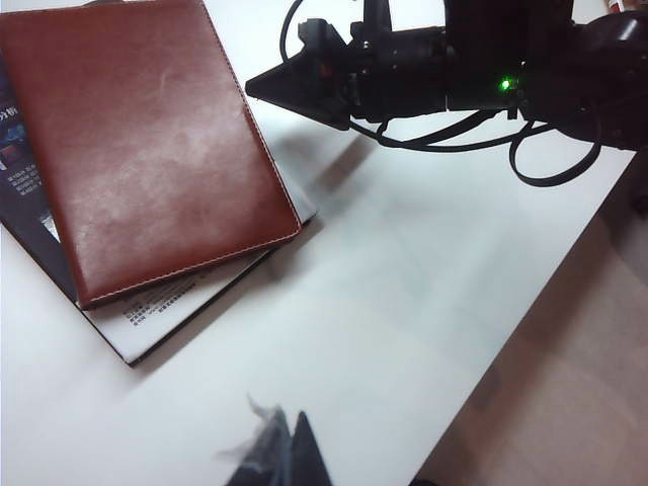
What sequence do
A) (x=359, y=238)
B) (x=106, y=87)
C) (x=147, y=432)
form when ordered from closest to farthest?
1. (x=147, y=432)
2. (x=106, y=87)
3. (x=359, y=238)

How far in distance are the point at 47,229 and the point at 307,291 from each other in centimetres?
18.3

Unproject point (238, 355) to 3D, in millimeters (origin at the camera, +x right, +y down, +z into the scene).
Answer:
(-68, 80, 330)

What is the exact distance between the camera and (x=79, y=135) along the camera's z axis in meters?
0.30

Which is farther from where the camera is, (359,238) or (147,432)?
(359,238)

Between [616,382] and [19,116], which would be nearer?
[19,116]

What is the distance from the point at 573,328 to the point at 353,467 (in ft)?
4.10

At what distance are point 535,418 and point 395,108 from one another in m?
1.17

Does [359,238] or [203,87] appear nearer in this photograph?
[203,87]

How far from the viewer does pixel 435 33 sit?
0.30 metres

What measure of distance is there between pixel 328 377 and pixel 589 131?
0.774ft

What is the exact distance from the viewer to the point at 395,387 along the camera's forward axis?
35.7 cm

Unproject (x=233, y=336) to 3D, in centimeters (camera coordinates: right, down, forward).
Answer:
(-7.2, 6.7, 33.4)

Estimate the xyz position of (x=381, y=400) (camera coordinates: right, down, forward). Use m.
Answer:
(0.037, 0.119, 0.350)

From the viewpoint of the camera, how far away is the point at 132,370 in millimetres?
307

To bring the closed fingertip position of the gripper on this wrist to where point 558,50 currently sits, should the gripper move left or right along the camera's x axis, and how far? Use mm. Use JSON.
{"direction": "right", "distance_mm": 135}

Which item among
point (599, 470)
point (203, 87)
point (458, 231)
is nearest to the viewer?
point (203, 87)

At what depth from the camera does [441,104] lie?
0.32 metres

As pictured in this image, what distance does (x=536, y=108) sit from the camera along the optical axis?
273mm

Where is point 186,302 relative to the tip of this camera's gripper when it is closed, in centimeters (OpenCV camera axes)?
(-8.9, 0.1, 21.5)

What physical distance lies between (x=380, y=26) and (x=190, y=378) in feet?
0.89

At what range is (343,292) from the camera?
0.37m

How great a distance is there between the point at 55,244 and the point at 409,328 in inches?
10.41

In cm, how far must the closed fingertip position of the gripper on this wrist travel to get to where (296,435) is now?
24.9

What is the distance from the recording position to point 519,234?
44.9 cm

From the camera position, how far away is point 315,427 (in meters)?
0.33

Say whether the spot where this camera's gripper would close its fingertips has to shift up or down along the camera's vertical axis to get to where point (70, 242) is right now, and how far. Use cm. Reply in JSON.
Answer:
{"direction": "up", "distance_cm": 3.9}
